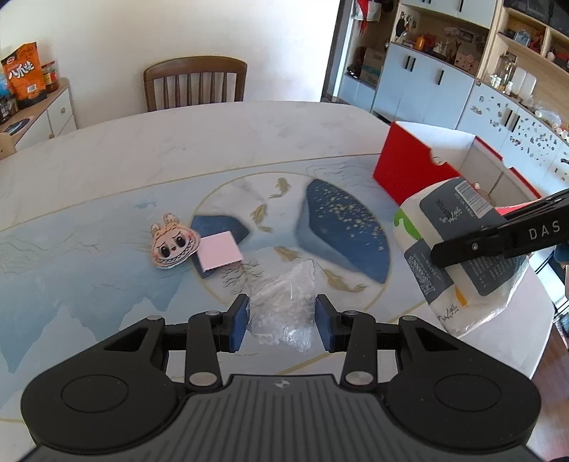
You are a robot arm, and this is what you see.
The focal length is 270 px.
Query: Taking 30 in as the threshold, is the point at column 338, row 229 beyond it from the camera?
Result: No.
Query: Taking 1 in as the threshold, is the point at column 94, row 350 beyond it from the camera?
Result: Yes.
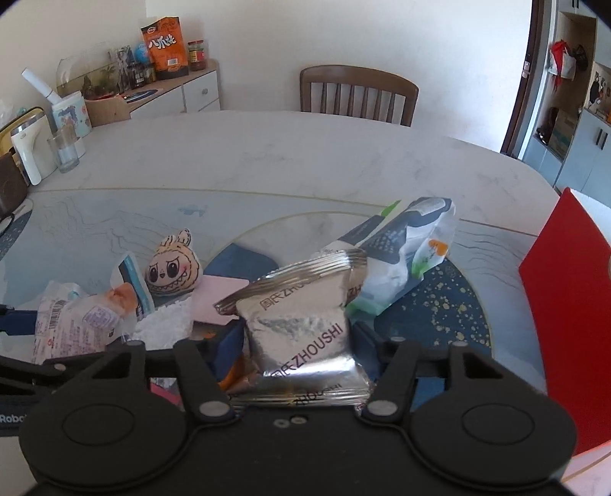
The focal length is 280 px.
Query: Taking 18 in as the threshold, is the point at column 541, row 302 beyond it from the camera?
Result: No.
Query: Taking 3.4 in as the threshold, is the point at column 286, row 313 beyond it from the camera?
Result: Yes.
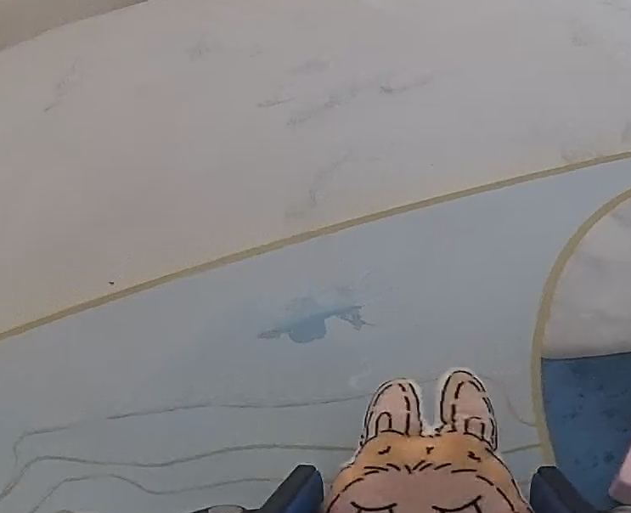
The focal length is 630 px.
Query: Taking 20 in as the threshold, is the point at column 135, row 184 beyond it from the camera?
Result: No.
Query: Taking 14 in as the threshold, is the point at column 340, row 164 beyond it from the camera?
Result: No.
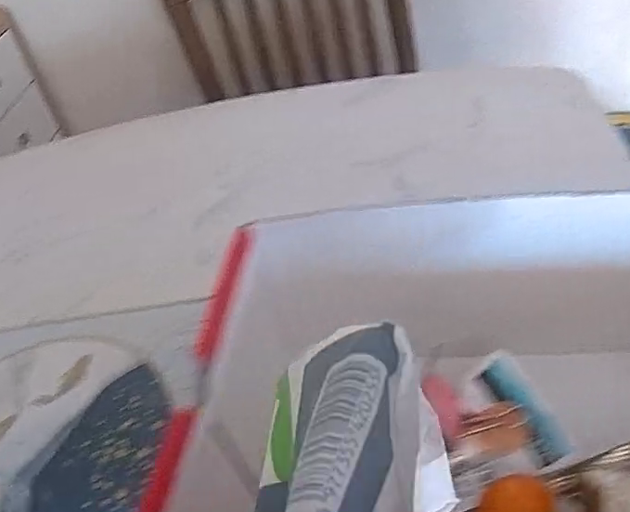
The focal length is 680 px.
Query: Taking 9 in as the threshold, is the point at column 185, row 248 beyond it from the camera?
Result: Yes.
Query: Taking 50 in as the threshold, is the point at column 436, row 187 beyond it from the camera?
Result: No.
